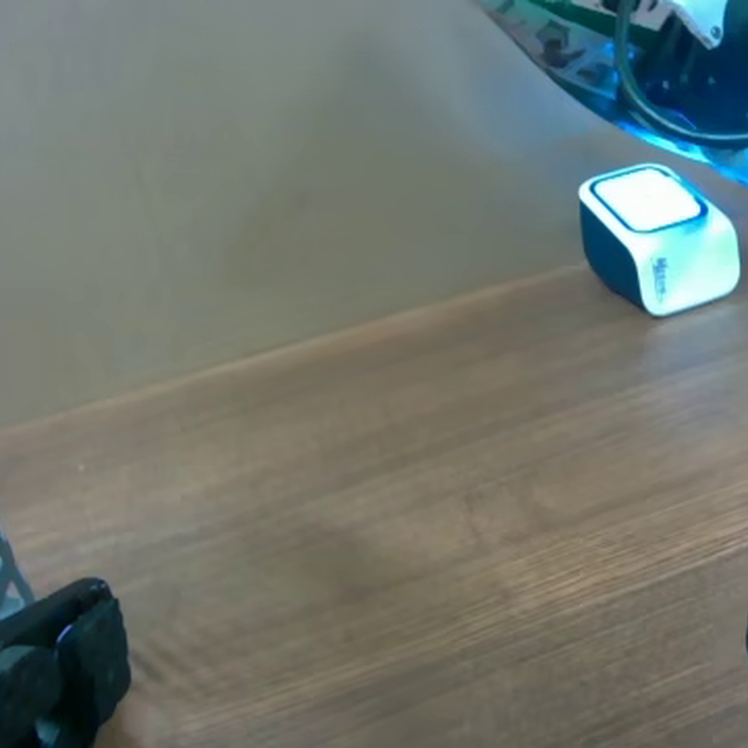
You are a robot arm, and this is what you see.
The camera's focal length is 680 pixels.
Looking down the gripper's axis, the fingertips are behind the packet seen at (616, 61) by 353 mm.
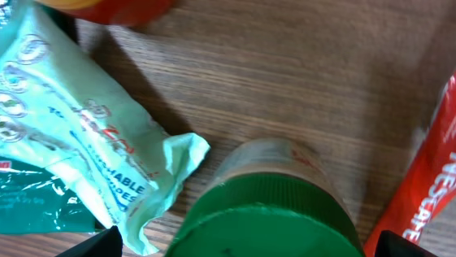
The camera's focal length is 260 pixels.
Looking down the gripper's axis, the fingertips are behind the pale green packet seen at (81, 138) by 39 mm.
